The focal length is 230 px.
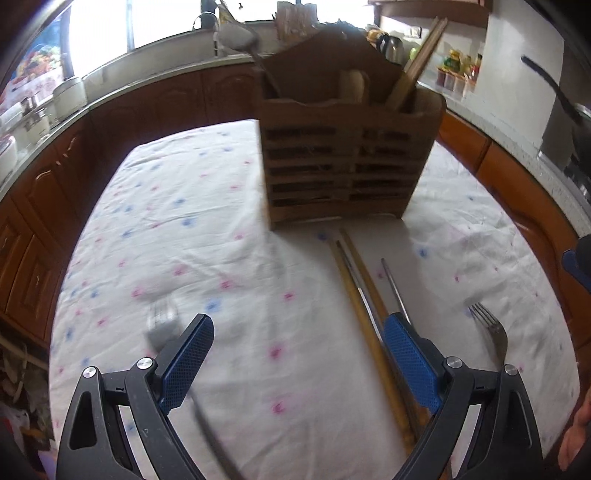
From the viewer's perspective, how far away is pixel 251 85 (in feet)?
2.899

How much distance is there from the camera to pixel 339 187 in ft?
0.637

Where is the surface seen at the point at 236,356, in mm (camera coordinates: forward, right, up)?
(139, -43, -69)

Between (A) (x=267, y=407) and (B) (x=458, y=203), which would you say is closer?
(A) (x=267, y=407)

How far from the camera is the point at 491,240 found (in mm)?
212

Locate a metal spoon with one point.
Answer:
(236, 35)

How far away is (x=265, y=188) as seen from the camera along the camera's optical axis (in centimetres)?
17.9

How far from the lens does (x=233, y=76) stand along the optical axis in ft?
2.707

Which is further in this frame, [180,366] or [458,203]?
[458,203]

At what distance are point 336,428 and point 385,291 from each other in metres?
0.110

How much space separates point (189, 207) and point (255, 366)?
0.176 metres

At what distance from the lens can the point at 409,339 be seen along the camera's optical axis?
8.2 centimetres

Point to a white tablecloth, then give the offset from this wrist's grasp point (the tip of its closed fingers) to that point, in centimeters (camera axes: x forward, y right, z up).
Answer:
(184, 221), offset (8.0, -11.7, 6.8)

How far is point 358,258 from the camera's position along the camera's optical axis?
191mm

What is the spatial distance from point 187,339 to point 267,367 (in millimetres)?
72

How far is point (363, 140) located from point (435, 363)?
158 millimetres

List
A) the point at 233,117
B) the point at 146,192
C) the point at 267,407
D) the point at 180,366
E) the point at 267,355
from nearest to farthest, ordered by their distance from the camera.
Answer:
the point at 180,366 < the point at 267,407 < the point at 267,355 < the point at 146,192 < the point at 233,117

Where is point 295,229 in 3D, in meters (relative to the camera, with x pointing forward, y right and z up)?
(0.208, -0.005, 0.023)

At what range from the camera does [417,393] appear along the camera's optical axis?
2.60 inches
